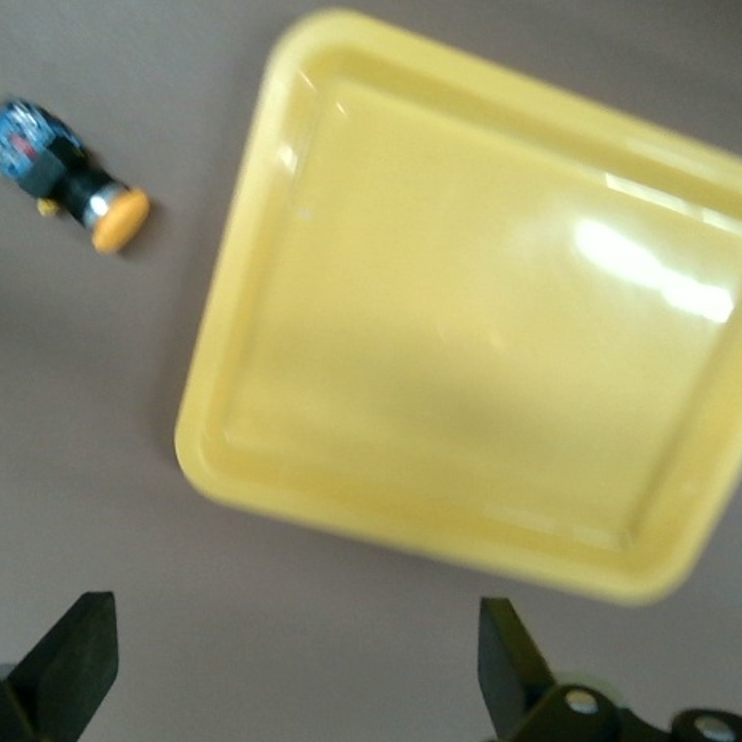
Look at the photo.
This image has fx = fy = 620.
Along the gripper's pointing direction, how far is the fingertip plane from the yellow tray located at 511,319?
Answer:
20.9 cm
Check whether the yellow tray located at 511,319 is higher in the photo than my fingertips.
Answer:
yes
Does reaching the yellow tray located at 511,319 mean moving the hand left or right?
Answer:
right
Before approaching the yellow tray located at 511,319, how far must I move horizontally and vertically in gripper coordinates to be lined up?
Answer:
11.1 cm right / 7.5 cm up
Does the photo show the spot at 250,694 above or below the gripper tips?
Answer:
below
